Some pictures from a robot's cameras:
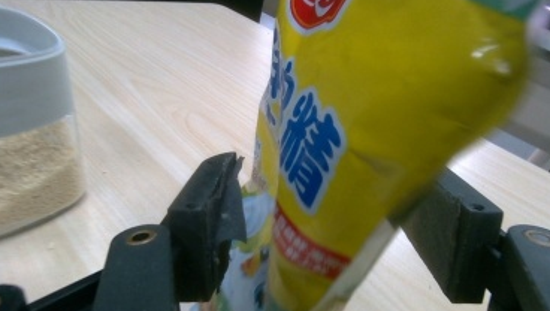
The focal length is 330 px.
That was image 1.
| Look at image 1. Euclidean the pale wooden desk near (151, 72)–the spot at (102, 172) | 7.3 in |
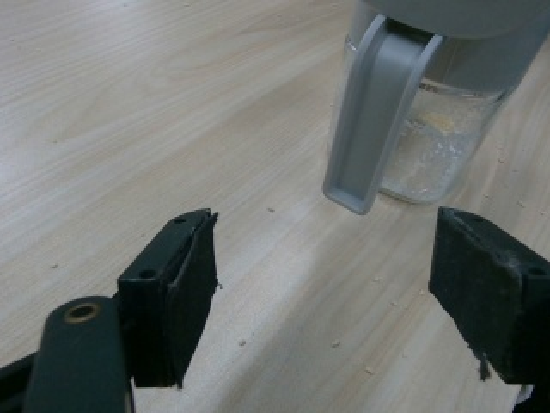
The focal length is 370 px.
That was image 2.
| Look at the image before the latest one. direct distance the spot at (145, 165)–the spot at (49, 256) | 3.7 in |
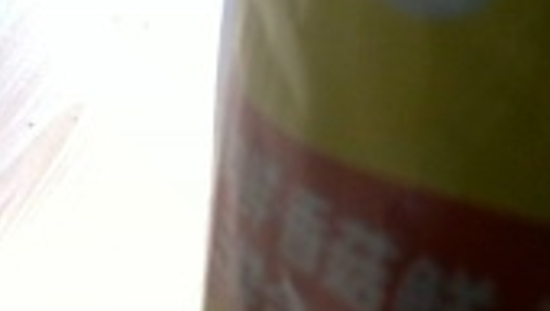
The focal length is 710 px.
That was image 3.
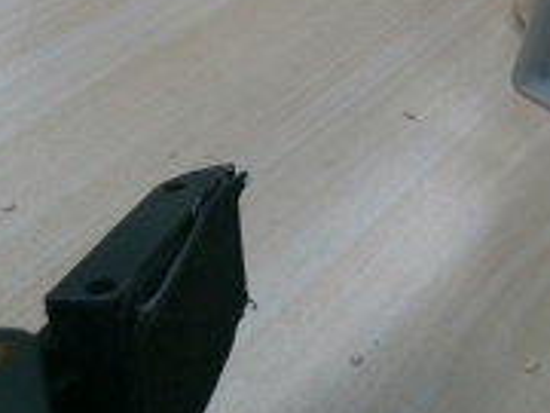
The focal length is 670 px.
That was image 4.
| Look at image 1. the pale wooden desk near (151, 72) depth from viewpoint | 15.5 in |
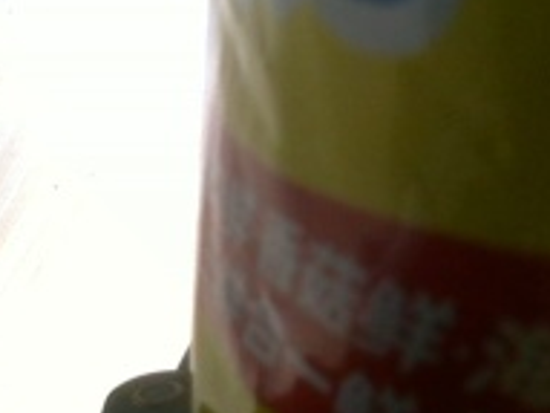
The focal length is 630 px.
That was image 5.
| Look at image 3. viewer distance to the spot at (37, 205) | 10.9 in |
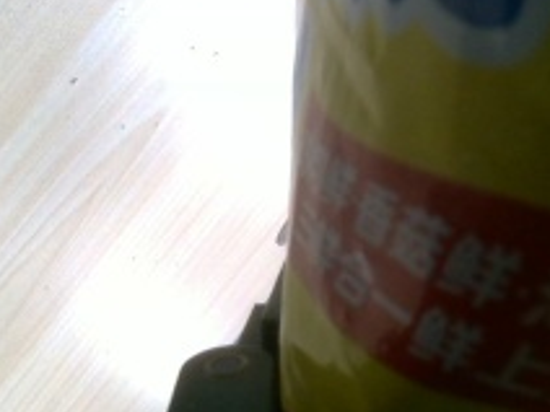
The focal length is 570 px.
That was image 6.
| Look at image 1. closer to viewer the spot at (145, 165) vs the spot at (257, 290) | The spot at (257, 290) |
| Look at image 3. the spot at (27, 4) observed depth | 9.3 in |
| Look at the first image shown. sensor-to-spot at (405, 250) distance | 9.8 in |
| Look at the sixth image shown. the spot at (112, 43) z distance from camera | 9.5 in |
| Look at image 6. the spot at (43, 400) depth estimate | 13.9 in |
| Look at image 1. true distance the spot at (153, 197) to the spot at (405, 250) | 7.6 in |
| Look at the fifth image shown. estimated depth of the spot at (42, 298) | 11.6 in |
